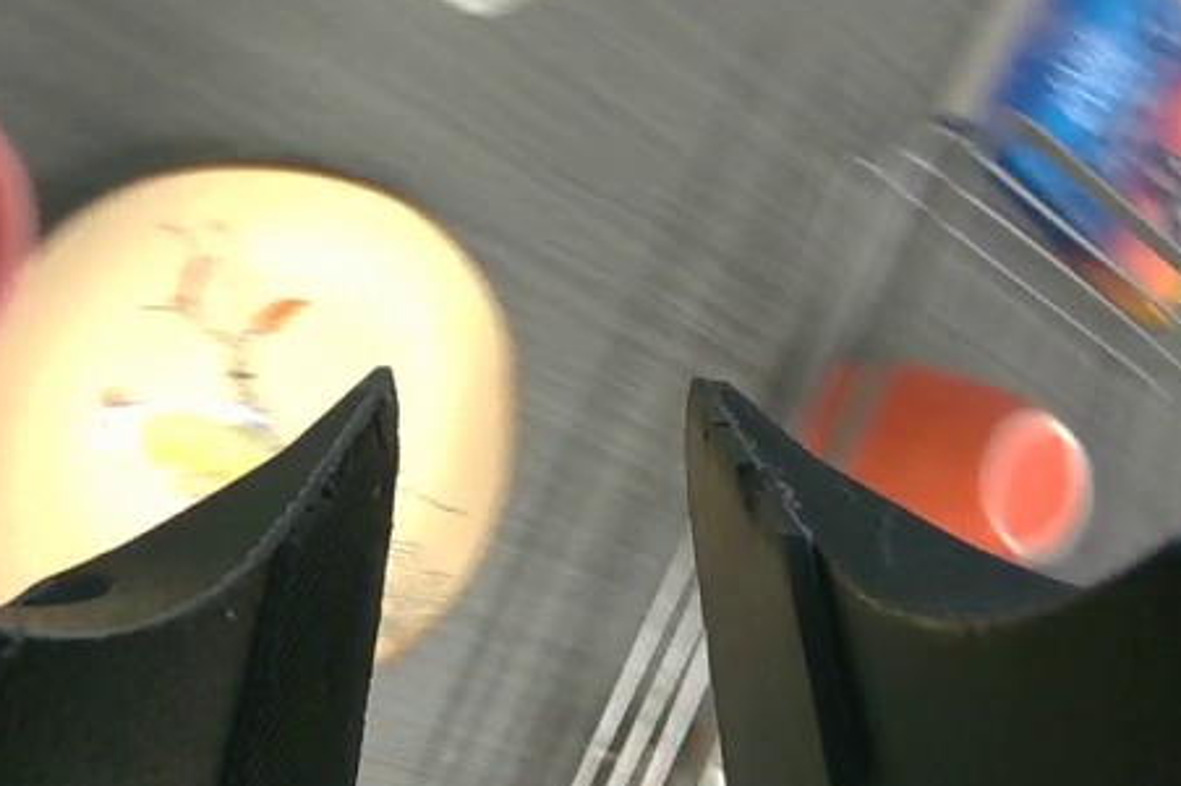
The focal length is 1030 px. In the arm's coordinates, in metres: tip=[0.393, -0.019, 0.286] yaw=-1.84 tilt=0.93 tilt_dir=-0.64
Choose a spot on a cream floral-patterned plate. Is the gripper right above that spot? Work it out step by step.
Cream floral-patterned plate: pixel (210, 306)
Where the gripper would land: (249, 294)
Error right in the picture ≈ -0.013 m
Error up in the picture ≈ -0.004 m
Picture right, in the arm's axes = (cos(yaw), sin(yaw)) = (cos(-1.84), sin(-1.84)) = (-0.266, -0.964)
Picture up, in the arm's axes = (-sin(yaw), cos(yaw)) = (0.964, -0.266)
Move = error right × picture right + error up × picture up = -0.013 × (-0.266, -0.964) + (-0.004) × (0.964, -0.266) = (0.000, 0.014) m
Goal = tip + move = (0.393, -0.019) + (0.000, 0.014) = (0.393, -0.005) m
Distance to move = √(0.000² + 0.014²) = 0.014 m
Lined up (within 0.02 m)? 0.014 < 0.02, so yes
